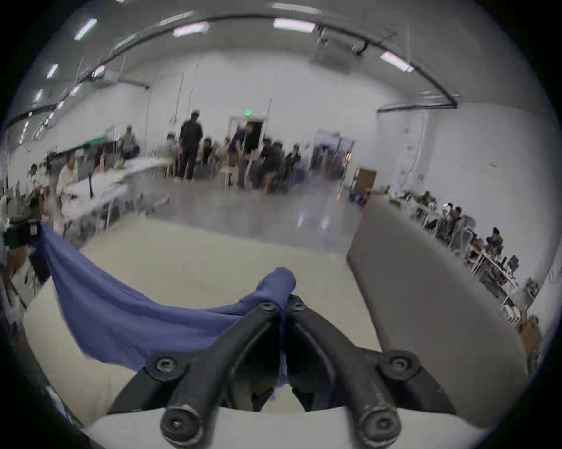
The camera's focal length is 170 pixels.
deeper object, pixel x=244, y=95 vs pixel x=404, y=228: pixel x=244, y=95
deeper object, pixel x=302, y=263 vs pixel x=218, y=178: pixel x=218, y=178
deeper object, pixel x=279, y=80 vs pixel x=170, y=147: pixel x=279, y=80
pixel x=379, y=124 observed depth: 5.43 m
pixel x=218, y=178 distance from pixel x=279, y=80: 4.61 m
est. distance pixel x=404, y=228 to pixel x=302, y=263: 0.66 m
d(pixel x=244, y=95, pixel x=170, y=147): 3.64 m
